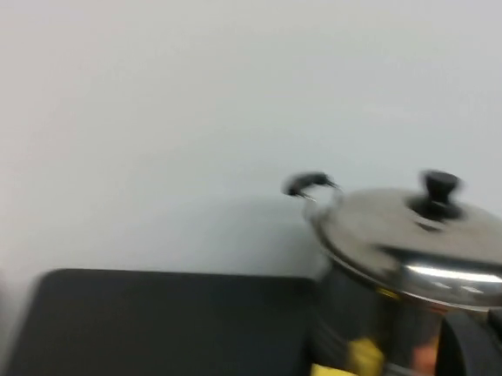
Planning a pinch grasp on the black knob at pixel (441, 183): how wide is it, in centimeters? 2.7 centimeters
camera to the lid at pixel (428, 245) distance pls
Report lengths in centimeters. 47.3 centimeters
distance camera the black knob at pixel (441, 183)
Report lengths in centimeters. 51.1 centimeters
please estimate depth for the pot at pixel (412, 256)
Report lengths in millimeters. 462 millimeters
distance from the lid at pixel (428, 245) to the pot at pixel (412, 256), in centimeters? 2.2 centimeters
